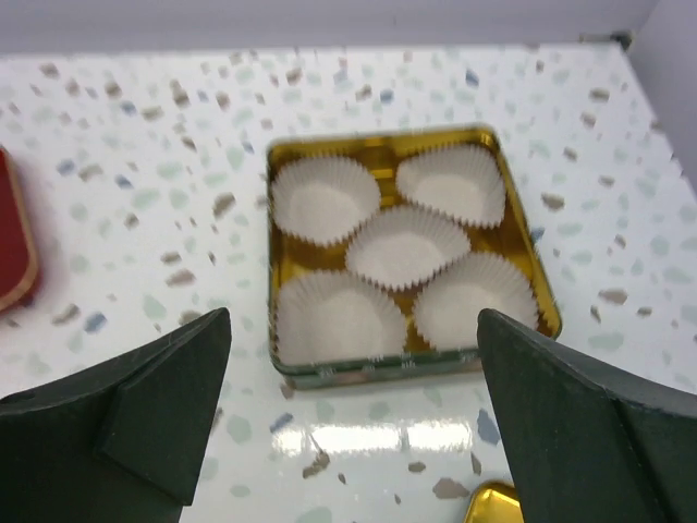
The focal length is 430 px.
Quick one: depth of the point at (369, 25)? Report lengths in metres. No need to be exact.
0.45 m

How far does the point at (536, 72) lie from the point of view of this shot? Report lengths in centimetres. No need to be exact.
43 cm

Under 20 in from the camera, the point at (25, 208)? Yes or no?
Yes

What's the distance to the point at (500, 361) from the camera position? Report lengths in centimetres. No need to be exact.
13 cm

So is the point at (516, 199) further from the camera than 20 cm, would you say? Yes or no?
Yes

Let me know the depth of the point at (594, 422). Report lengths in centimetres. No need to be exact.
8 cm

